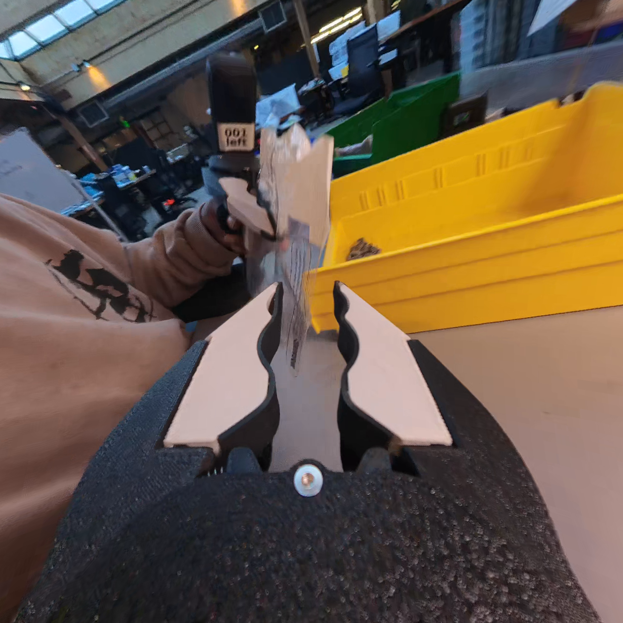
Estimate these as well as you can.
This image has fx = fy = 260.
Prompt: Where along the depth axis is the green bin seen at (398, 125), counting from the camera?
Options: 552 mm | 257 mm | 1186 mm
Response: 552 mm

Prompt: closest to cam between the grey desk seen at (505, 387) and pixel (402, 126)?
Options: pixel (402, 126) | the grey desk seen at (505, 387)
Response: the grey desk seen at (505, 387)

Prompt: In three-dimensional space, how far apart are the grey desk seen at (505, 387) and the bag seen at (296, 202)?
Options: 340 mm | 67 mm | 198 mm | 115 mm
Response: 198 mm

Prompt: Depth to the bag seen at (296, 202), please.
Options: 101 mm | 59 mm | 172 mm
Response: 172 mm

Prompt: Is the separation between pixel (621, 366) and the camera under 95 mm?
Options: No | Yes
Response: No

